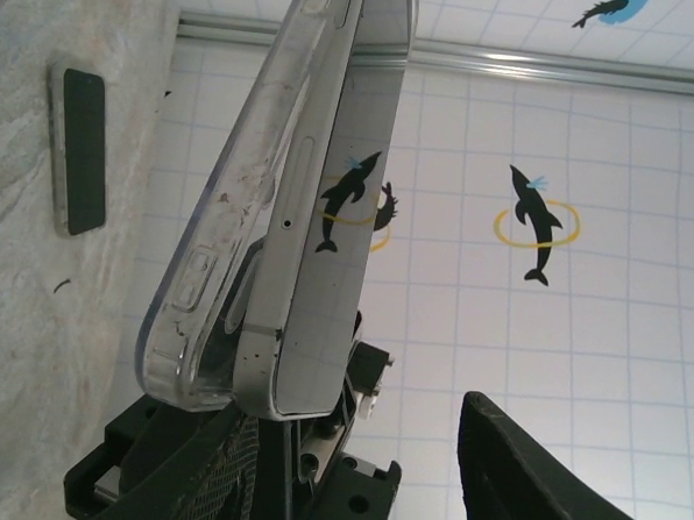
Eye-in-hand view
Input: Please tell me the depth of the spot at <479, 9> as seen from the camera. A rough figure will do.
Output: The camera sees the spot at <479, 9> at a depth of 63 centimetres.
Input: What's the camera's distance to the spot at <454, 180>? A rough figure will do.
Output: The distance from the camera to the spot at <454, 180> is 70 centimetres.
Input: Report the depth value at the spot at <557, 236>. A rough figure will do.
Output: The z-distance from the camera to the spot at <557, 236> is 69 centimetres.
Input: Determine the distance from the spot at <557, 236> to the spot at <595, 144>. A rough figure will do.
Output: The spot at <557, 236> and the spot at <595, 144> are 17 centimetres apart.
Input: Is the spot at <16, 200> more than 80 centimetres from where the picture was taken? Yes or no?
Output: No
